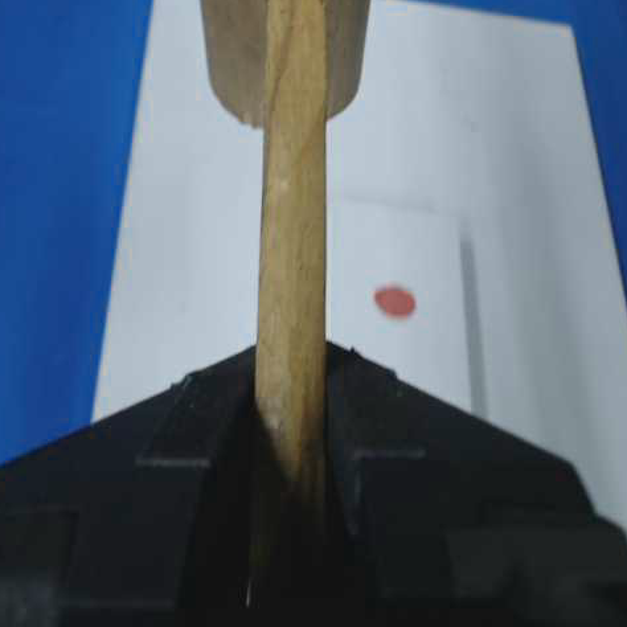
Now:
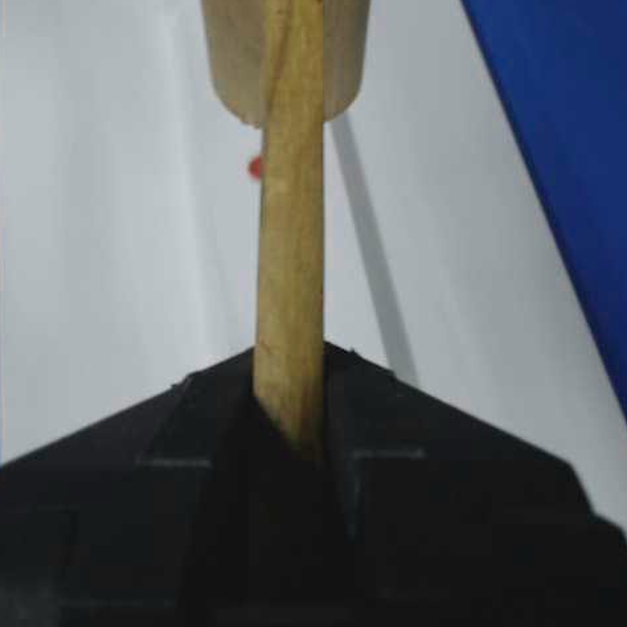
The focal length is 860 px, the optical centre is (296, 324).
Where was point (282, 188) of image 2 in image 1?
moved
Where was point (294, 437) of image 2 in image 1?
moved
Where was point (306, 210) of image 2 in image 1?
moved
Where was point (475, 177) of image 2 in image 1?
[602, 478]
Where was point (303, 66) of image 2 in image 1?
moved
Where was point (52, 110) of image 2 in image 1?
[170, 296]
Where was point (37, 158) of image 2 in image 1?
[145, 351]
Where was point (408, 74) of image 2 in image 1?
[549, 335]
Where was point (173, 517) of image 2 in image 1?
on the gripper
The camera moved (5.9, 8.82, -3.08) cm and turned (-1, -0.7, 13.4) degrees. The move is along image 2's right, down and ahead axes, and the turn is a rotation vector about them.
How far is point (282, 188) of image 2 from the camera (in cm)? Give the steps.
Same point in image 1: it moved, so can't triangulate
Depth by eye ~ 12.9 cm
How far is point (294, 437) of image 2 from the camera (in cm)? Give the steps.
Same point in image 1: it moved, so can't triangulate
Depth by eye ~ 12.1 cm
